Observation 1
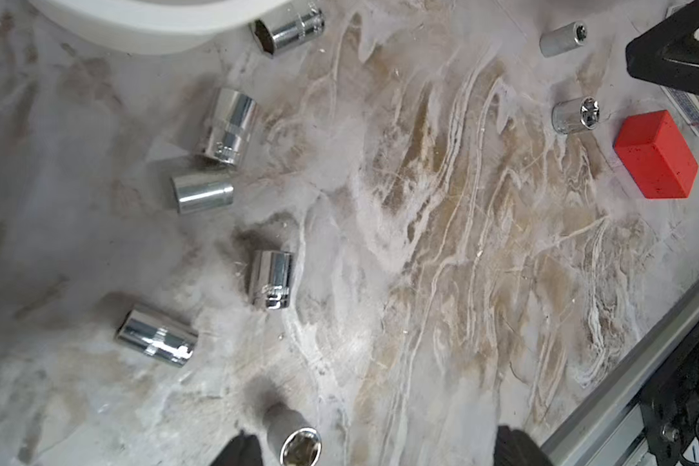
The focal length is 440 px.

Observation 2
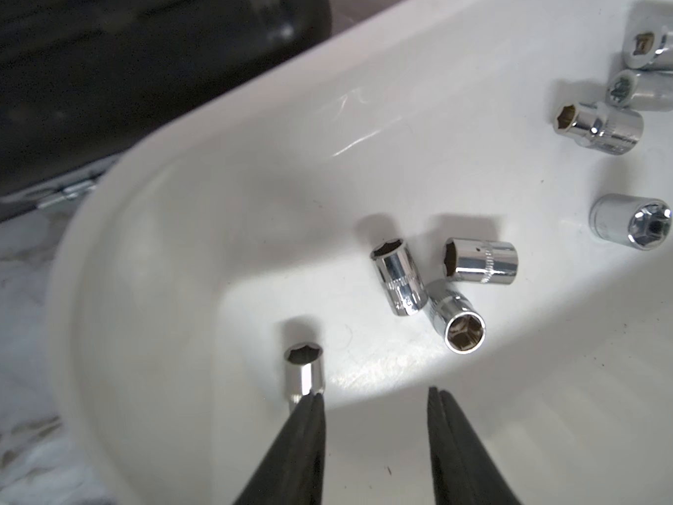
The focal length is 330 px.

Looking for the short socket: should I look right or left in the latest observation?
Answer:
right
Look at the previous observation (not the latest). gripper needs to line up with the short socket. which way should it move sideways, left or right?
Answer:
left
